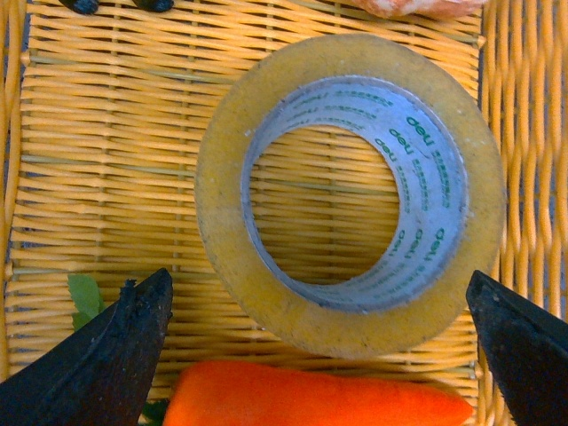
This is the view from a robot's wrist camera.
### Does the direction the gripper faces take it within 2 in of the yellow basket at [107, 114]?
No

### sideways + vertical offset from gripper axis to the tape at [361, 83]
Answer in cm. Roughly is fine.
Right by 2 cm; up by 5 cm

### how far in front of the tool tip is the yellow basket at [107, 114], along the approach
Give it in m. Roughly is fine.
Approximately 0.08 m

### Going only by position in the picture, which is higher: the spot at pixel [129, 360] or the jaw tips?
The jaw tips

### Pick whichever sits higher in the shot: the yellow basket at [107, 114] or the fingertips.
The yellow basket at [107, 114]

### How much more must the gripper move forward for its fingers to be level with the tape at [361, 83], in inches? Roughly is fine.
Approximately 2 in

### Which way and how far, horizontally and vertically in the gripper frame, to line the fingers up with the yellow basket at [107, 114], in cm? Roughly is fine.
Left by 9 cm; up by 3 cm

